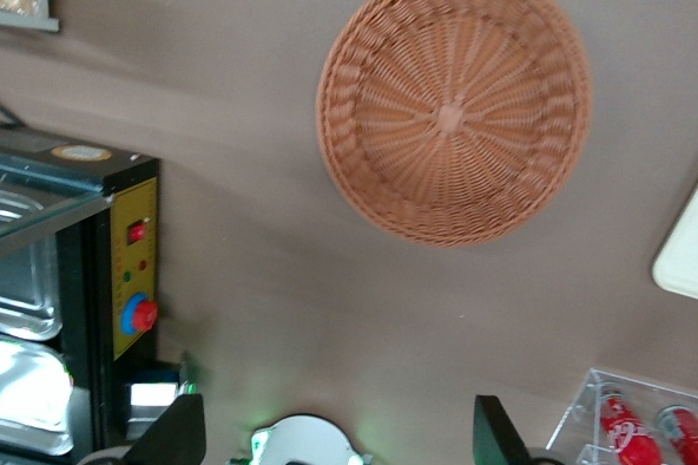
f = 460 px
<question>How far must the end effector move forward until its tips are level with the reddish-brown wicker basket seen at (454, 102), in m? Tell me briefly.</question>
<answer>Something like 0.398 meters.</answer>
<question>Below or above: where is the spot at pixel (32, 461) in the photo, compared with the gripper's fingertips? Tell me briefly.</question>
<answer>The spot at pixel (32, 461) appears below the gripper's fingertips in the photo.</answer>
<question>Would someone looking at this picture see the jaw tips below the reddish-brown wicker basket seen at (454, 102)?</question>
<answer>Yes.</answer>
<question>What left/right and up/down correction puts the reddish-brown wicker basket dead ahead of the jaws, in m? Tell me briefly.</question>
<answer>0.104 meters to the right and 0.166 meters up.</answer>
